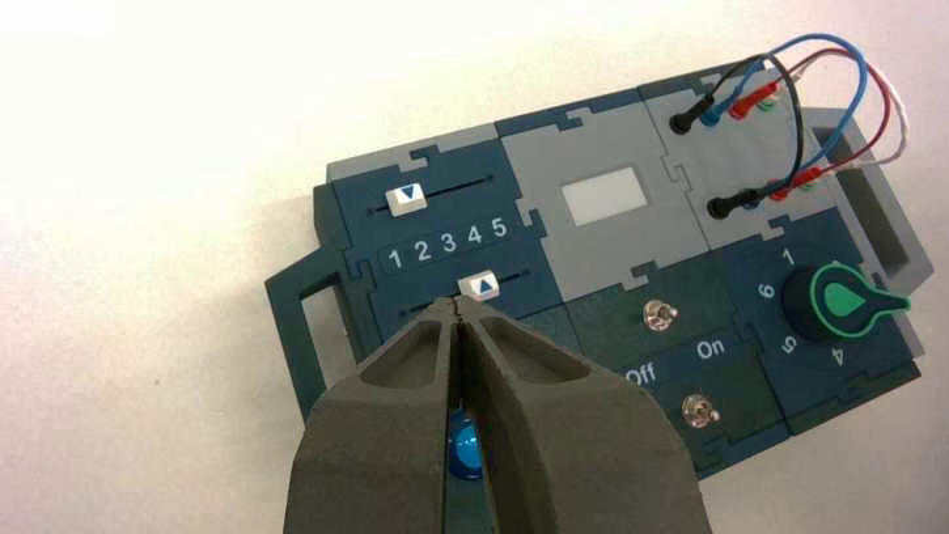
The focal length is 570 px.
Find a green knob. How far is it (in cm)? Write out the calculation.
Position in the image: (833, 304)
Opposite edges: (782, 303), (906, 297)
Apparent size = √((906 - 782)² + (303 - 297)²) = 124 px
Real size ≈ 7.0 cm
Distance from the camera = focal length · real size / apparent size = 570 · 7.0 / 124 = 32.2 cm
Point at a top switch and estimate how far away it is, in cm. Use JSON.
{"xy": [405, 196], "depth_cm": 30.5}
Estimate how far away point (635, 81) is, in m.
0.43
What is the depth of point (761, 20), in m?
0.47
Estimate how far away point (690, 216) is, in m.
0.34
